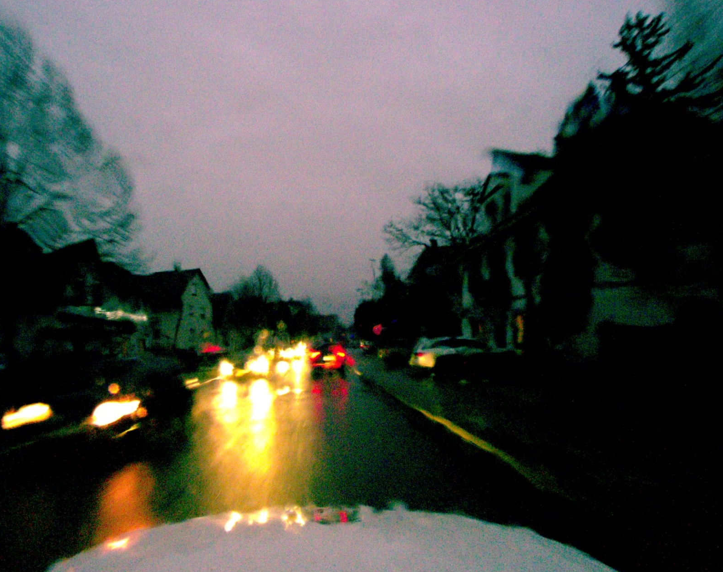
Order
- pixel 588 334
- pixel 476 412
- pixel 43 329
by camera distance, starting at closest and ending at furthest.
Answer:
pixel 476 412 < pixel 588 334 < pixel 43 329

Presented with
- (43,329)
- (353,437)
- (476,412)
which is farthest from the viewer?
(43,329)

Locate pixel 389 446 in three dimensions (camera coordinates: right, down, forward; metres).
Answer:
(0.41, 2.35, 6.39)

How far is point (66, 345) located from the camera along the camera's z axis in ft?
79.5

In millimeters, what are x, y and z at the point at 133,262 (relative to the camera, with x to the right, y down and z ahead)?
(-6366, -663, 11873)

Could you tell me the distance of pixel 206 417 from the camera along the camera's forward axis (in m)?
9.16

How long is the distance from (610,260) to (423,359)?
7606 millimetres

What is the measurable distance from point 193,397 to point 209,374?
1424 cm

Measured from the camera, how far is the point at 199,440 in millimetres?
6740

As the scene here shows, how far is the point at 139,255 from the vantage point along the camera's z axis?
12617mm

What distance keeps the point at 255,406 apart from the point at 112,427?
4.39 m

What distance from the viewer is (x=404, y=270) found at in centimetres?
3630

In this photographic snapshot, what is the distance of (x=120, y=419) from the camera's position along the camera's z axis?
6336mm

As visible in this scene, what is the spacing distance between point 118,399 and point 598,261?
16.7 metres

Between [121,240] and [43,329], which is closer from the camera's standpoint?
[121,240]

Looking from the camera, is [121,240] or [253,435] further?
[121,240]

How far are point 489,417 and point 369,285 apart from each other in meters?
29.6

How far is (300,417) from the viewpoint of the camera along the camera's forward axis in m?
8.77

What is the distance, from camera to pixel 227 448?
21.0ft

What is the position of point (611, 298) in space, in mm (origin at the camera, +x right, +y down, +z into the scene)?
(9003, 519, 17109)

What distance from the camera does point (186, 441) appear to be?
673 cm

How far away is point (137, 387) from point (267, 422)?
8.24 ft

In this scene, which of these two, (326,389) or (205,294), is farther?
(205,294)
